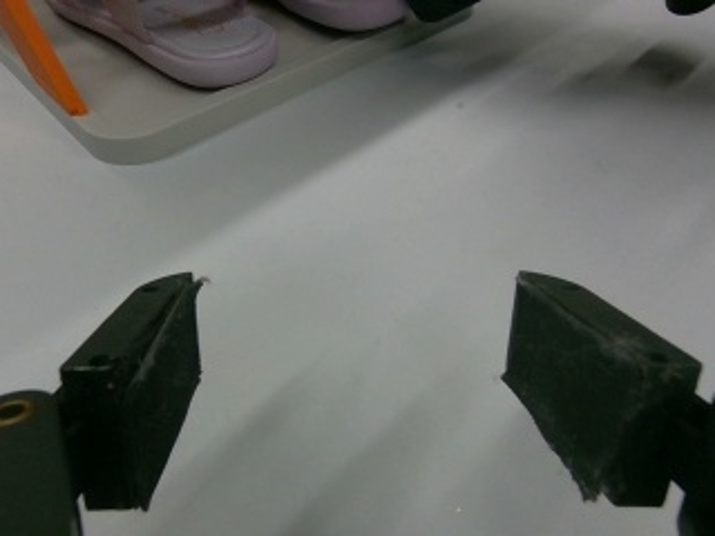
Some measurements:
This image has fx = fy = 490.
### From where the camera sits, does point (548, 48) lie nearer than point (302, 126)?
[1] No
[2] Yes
1

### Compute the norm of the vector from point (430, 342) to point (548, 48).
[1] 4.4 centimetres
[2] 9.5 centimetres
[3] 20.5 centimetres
3

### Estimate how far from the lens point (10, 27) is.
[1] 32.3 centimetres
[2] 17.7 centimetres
2

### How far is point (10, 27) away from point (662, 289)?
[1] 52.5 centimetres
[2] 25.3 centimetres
2

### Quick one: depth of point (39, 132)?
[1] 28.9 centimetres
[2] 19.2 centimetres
2

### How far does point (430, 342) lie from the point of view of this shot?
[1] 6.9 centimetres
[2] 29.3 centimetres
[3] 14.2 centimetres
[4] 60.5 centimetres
3

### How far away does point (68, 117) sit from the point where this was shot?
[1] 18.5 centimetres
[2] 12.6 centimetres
1

